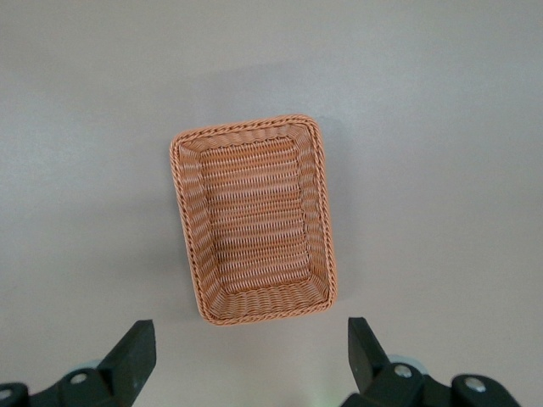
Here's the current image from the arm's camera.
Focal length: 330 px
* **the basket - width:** 24.3 cm
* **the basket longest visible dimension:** 34.2 cm
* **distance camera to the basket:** 58.8 cm
